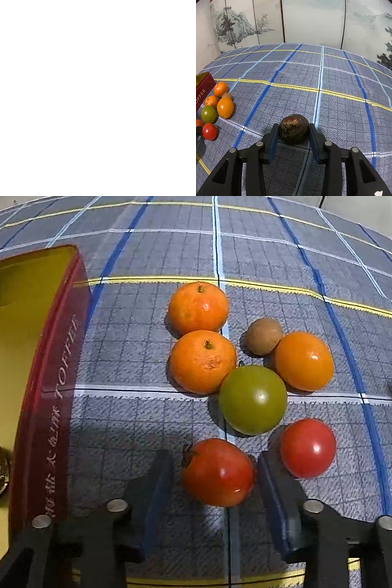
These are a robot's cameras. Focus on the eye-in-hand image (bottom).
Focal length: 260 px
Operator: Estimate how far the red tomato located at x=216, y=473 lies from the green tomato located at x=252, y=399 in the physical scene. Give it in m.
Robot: Roughly 0.039m.
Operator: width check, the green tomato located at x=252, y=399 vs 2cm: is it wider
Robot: yes
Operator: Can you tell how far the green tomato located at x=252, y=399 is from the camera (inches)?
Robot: 4.8in or so.
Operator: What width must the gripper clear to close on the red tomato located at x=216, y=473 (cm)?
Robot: 3.2cm
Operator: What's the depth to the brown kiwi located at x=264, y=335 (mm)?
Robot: Depth: 159mm.
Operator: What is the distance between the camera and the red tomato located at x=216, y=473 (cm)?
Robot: I'd estimate 10.3cm.
